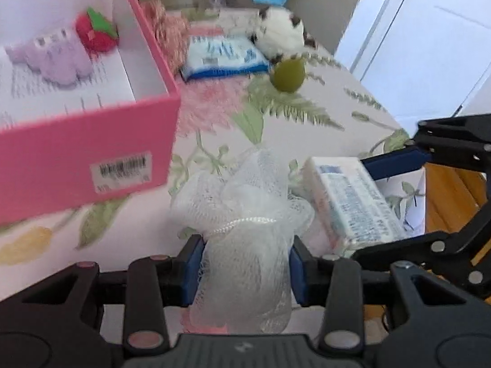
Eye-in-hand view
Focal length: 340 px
If a robot asked for the item further left, in the camera's view, chose wrongly, which did it take, the blue-white wipes pack at (216, 56) or the red strawberry plush at (96, 32)? Answer: The blue-white wipes pack
If you numbered the red strawberry plush at (96, 32) and the green ball at (288, 74) from left to right, which would get number 1: the green ball at (288, 74) or the red strawberry plush at (96, 32)? Answer: The red strawberry plush
